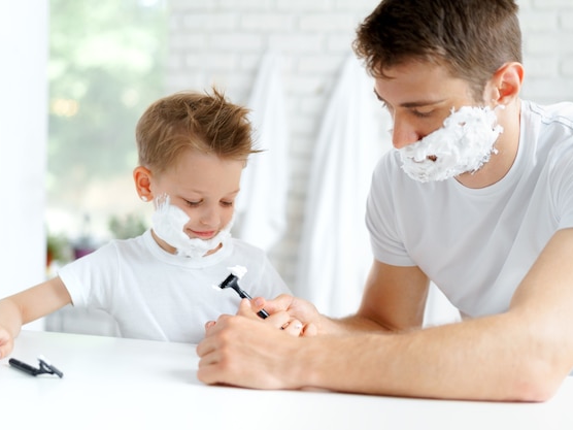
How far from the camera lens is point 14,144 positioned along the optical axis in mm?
2164

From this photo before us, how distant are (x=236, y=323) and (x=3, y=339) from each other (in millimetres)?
383

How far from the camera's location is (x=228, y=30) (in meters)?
2.97

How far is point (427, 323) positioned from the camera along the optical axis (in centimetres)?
263

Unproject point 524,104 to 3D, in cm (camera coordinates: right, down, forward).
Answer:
(42, -20, 138)

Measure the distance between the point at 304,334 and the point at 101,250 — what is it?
541mm

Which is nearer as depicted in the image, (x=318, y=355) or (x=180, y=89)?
(x=318, y=355)

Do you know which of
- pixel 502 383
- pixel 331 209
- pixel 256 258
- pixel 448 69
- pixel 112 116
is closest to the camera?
pixel 502 383

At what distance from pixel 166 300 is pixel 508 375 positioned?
0.77 m

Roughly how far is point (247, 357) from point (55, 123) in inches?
117

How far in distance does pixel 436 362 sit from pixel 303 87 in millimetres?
2095

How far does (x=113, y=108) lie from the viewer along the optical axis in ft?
11.9

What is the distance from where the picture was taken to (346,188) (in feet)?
9.01

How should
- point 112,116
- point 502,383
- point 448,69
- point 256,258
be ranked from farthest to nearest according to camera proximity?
1. point 112,116
2. point 256,258
3. point 448,69
4. point 502,383

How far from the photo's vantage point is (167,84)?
120 inches

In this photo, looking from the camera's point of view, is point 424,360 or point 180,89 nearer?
point 424,360

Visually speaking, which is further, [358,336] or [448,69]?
[448,69]

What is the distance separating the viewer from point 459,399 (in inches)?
35.9

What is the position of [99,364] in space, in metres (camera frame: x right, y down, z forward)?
(-0.26, 0.21, 1.07)

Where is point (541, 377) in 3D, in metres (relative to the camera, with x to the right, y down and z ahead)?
(0.30, 0.19, 0.90)

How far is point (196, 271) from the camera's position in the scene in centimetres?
152

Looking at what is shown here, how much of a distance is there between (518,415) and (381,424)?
0.16 meters

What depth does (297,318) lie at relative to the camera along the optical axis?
132cm
